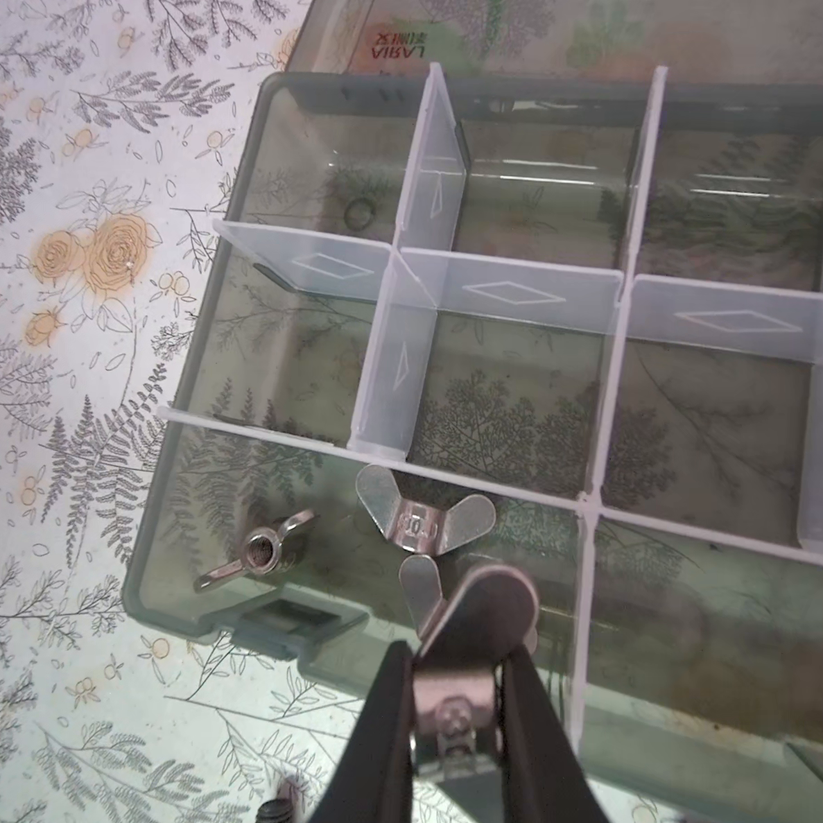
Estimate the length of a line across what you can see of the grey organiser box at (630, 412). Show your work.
Physical size ≈ 19.6 cm
Opposite edges: (625, 784), (636, 85)
Size in the image = √((636 - 625)² + (784 - 85)²) = 699 px
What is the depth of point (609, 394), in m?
0.129
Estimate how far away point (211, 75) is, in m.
0.259
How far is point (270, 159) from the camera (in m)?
0.191
